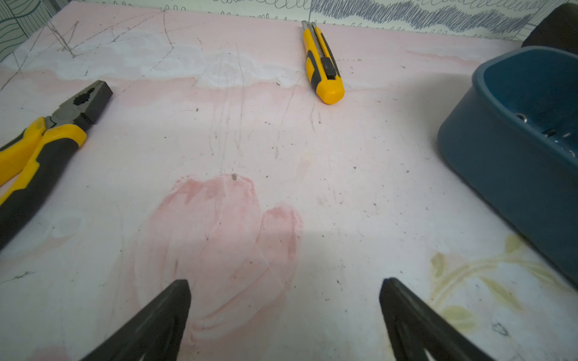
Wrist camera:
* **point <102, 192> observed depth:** 15 centimeters
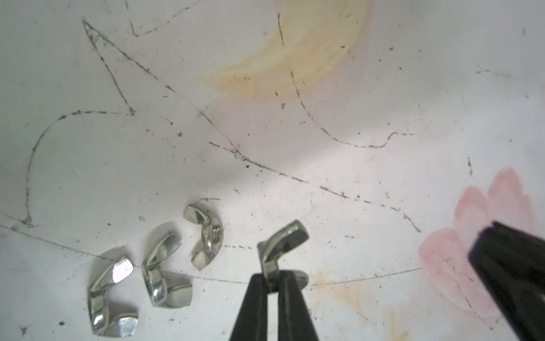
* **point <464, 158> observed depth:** 18 centimeters
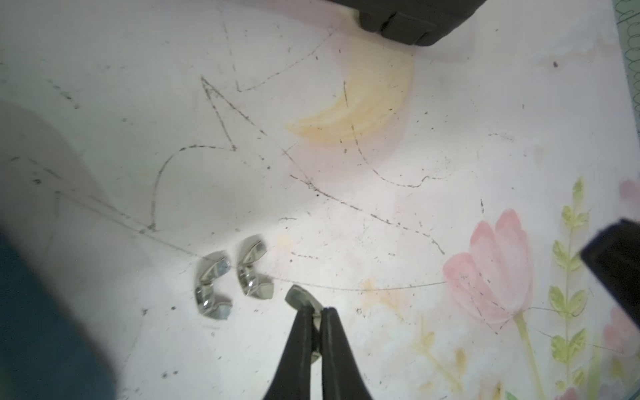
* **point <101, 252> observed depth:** 14 centimeters
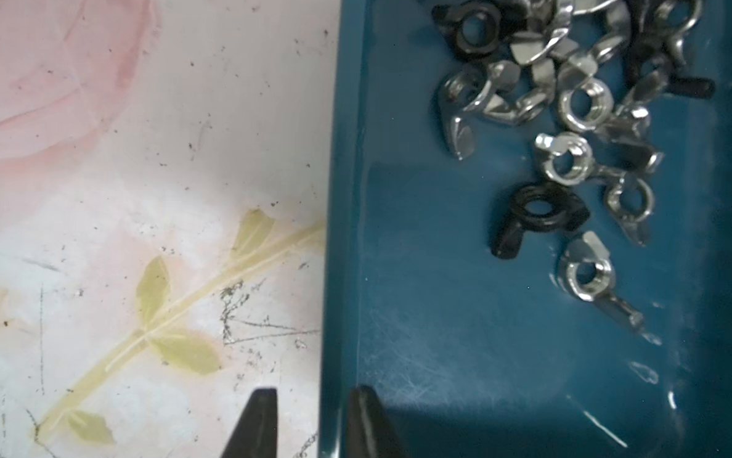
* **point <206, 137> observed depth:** 15 centimeters
